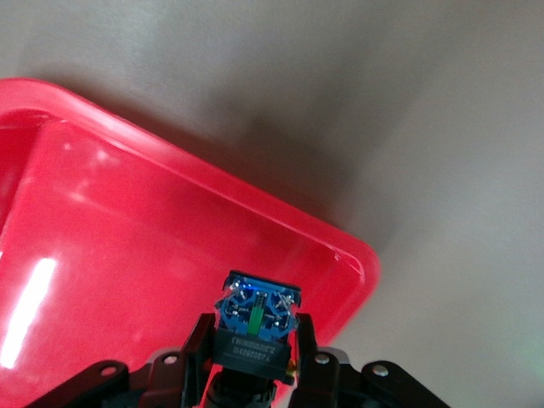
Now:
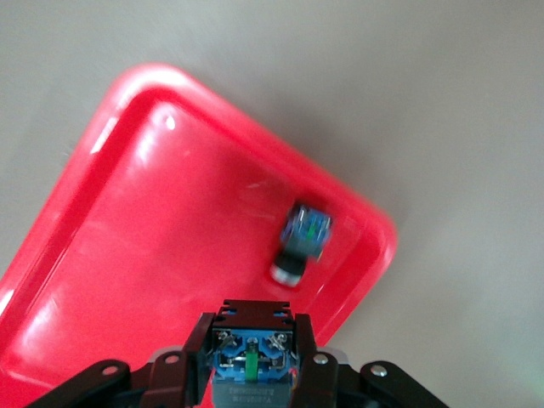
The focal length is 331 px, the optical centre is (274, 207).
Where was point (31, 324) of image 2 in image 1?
out of view
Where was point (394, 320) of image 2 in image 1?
[388, 340]
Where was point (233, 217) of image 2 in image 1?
[177, 249]
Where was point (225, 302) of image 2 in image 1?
moved
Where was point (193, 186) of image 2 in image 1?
[119, 219]
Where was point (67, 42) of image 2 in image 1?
out of view
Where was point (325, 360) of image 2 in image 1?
on the gripper
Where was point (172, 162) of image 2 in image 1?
[86, 193]
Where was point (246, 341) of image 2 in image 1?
moved
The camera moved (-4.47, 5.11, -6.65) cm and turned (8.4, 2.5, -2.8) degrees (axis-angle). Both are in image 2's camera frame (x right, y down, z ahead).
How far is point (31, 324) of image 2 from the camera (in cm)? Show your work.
In image 1: out of view, so can't triangulate
Estimated depth ≈ 28.6 cm
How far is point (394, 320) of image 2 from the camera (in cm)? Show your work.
In image 1: (388, 340)
Lens distortion: small
Without the rotation = (388, 340) rotated by (-8.4, -2.5, 2.8) degrees = (372, 403)
Disparity in y = 403 - 320 = 83 px
Pixels from centre = 403 - 207 = 196 px
Depth = (focal length · move down - pixels from centre · move ahead) / disparity = (331 · 5.11 - 196 · (-6.65)) / 83 = (1691.41 - (-1303.4)) / 83 = 2994.81 / 83 = 36.1 cm
